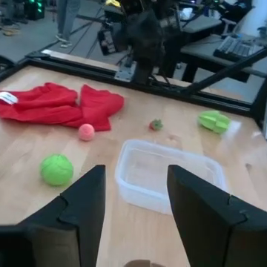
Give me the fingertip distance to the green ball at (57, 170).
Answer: About 0.281 metres
